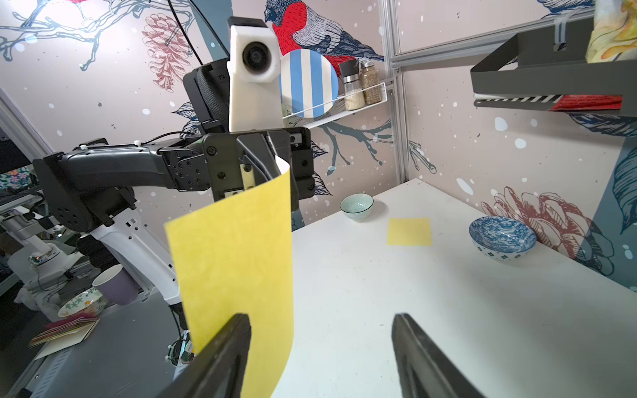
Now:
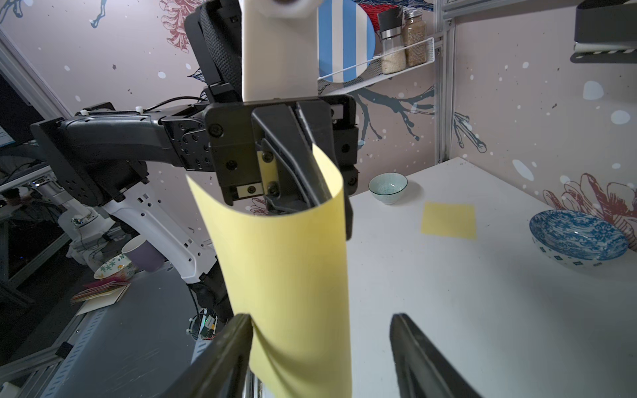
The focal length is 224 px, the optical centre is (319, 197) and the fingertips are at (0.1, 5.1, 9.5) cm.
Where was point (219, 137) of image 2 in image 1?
[213, 155]
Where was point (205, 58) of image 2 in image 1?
[200, 104]
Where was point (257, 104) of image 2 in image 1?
[240, 133]
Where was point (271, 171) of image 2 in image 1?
[250, 178]
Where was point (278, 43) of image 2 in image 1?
[254, 96]
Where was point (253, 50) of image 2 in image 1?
[238, 101]
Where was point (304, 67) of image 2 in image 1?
[271, 110]
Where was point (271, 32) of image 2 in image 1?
[249, 90]
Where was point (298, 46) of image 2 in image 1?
[266, 98]
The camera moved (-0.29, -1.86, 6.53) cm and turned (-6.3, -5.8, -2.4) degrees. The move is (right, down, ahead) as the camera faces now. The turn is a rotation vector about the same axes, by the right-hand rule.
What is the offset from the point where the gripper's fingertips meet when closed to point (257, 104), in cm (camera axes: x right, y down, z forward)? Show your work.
Match in image 1: (240, 133)
Lens distortion: small
Without the rotation = (240, 133) rotated by (6.3, 5.8, 2.4) degrees = (265, 105)
Parallax in x = 265 - 257 = 8 px, too small to triangulate
Estimated depth ≈ 13.2 cm
Right of the camera ≈ -3.7 cm
Down from the camera ≈ -5.1 cm
Offset = (right, down, depth) - fingertips = (-3.7, -5.1, 13.2) - (0.1, 5.1, 9.5) = (-3.8, -10.2, 3.7) cm
Between the fingers? no
